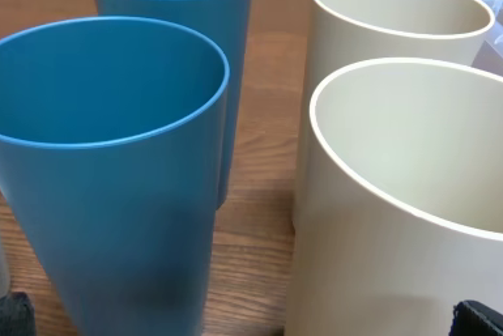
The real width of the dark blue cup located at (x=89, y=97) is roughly 7.6 cm.
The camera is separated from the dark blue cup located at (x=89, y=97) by 18.6 cm.
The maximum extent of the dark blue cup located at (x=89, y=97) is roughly 13.3 cm.
